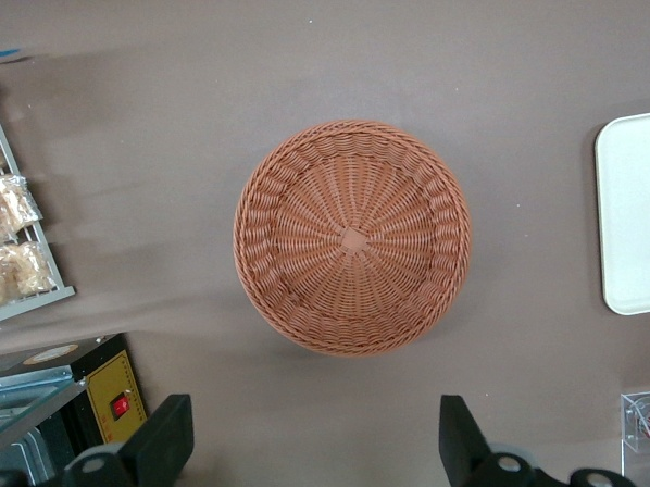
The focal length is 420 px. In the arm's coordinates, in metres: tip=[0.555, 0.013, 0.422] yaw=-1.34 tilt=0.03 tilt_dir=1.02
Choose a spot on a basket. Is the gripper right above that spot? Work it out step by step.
Basket: at (353, 225)
Where the gripper would land: (345, 260)
Gap right in the picture ≈ 0.011 m
Gap up in the picture ≈ 0.047 m
Picture right, in the arm's axes = (cos(yaw), sin(yaw)) = (cos(-1.34), sin(-1.34)) = (0.229, -0.973)
Picture up, in the arm's axes = (-sin(yaw), cos(yaw)) = (0.973, 0.229)
Move = gap right × picture right + gap up × picture up = 0.011 × (0.229, -0.973) + 0.047 × (0.973, 0.229) = (0.048, 0.000) m
Target = tip + move = (0.555, 0.013) + (0.048, 0.000) = (0.603, 0.013) m
Length of the move = √(0.048² + 0.000²) = 0.048 m
Lined up (within 0.02 m)? 0.048 ≥ 0.02, so no
